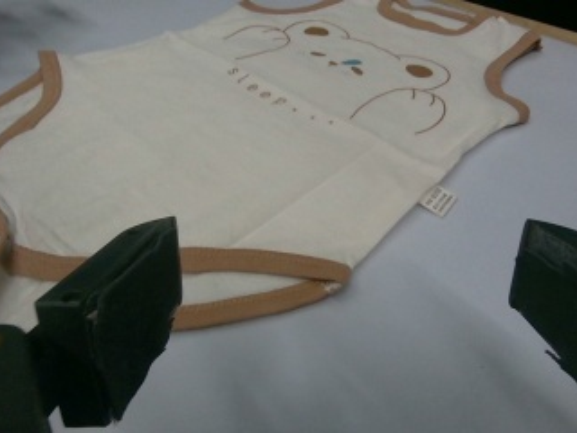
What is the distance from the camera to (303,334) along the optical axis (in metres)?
0.15

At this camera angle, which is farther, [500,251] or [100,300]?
[500,251]

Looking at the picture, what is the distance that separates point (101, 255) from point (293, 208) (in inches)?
5.00

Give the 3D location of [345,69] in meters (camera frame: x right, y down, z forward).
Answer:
(0.045, -0.115, 0.304)

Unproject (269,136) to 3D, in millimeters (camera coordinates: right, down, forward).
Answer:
(-11, -49, 240)

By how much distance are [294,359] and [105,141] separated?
6.99 inches

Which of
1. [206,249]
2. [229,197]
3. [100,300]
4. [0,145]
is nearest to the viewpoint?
[100,300]

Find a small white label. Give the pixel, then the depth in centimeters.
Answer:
(439, 199), 20.1 centimeters

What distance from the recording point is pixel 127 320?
7.0 centimetres

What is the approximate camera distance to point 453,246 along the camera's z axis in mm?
180

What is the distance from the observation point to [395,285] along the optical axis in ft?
0.55

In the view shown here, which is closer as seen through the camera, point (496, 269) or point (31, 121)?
point (496, 269)

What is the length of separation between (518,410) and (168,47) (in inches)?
13.57

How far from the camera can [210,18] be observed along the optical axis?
38.5cm

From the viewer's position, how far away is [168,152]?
23.2 centimetres

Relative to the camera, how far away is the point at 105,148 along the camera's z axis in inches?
9.28

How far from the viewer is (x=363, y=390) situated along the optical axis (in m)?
0.14

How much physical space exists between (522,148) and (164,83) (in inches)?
9.71

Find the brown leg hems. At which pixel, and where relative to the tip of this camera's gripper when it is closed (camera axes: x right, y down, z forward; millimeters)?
(258, 302), offset (-26, 26, 48)
